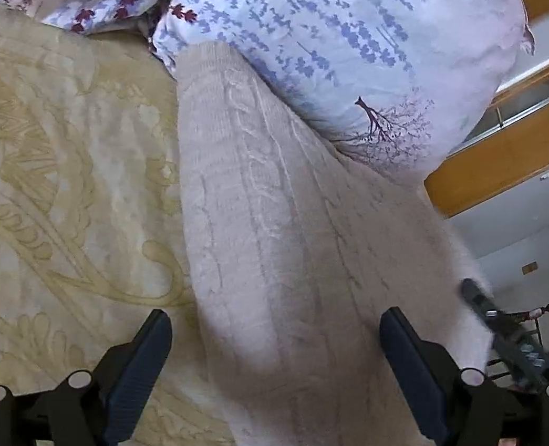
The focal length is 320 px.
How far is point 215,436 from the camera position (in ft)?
0.384

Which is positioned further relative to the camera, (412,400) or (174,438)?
(174,438)

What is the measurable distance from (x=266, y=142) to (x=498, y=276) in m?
4.974

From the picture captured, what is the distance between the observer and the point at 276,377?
0.100 meters

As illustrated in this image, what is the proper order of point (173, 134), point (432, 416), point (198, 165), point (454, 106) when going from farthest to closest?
1. point (454, 106)
2. point (173, 134)
3. point (198, 165)
4. point (432, 416)

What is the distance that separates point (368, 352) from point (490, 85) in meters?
0.362

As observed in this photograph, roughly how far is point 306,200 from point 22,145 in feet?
0.421

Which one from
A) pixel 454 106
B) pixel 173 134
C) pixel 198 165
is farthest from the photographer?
pixel 454 106

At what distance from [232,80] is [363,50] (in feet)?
0.370

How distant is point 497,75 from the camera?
0.296 metres

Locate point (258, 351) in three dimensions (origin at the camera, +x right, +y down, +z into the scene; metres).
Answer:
(-0.006, 0.044, 0.105)

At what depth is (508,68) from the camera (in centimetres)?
31.0

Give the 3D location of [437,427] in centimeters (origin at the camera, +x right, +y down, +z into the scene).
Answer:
(4.3, 5.3, 6.4)

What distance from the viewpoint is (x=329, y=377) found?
0.333 ft

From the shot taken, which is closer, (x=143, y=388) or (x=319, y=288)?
(x=143, y=388)

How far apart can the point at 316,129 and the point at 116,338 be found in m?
0.220

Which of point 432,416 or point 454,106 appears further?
point 454,106

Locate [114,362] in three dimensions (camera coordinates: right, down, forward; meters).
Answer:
(-0.046, 0.040, 0.078)

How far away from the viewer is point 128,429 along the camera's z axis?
2.68 inches

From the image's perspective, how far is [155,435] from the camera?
10.0cm

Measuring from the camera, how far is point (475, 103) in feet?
0.999

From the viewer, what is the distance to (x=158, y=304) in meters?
0.130

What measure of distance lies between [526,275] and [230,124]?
16.404 feet
